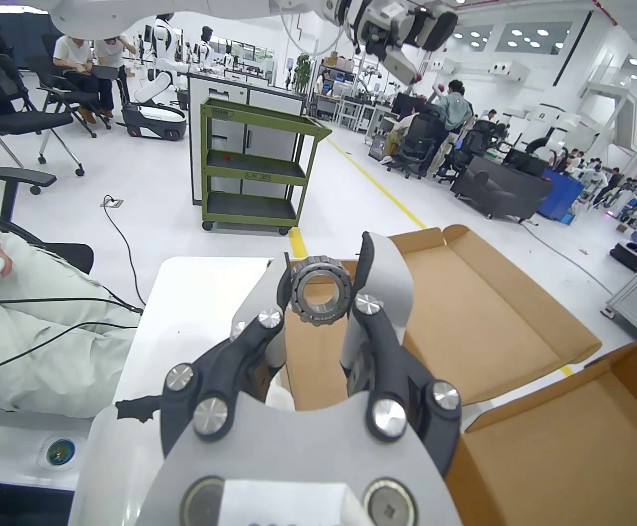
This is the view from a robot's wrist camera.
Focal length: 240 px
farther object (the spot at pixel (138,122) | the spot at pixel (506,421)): the spot at pixel (138,122)
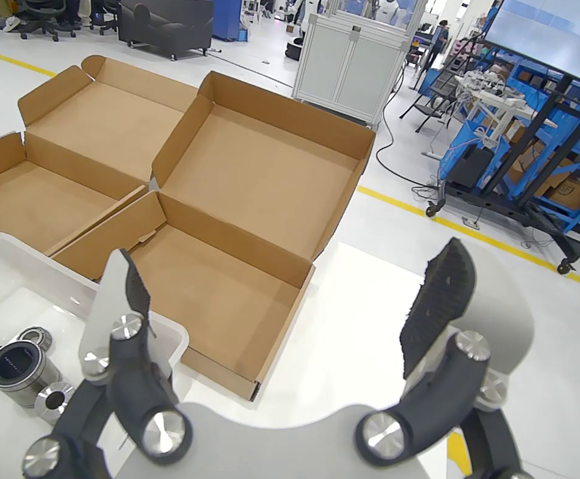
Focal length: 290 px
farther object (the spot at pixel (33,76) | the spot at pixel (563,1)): the spot at pixel (33,76)
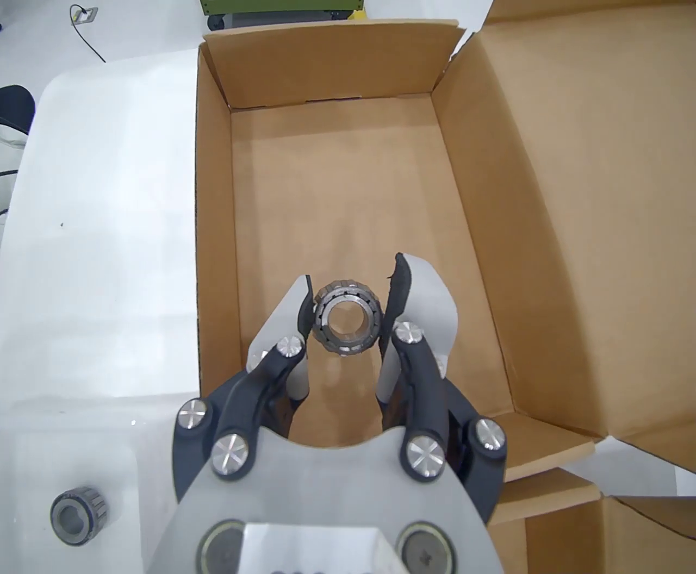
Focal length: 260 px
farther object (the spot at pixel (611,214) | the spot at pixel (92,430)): the spot at pixel (92,430)
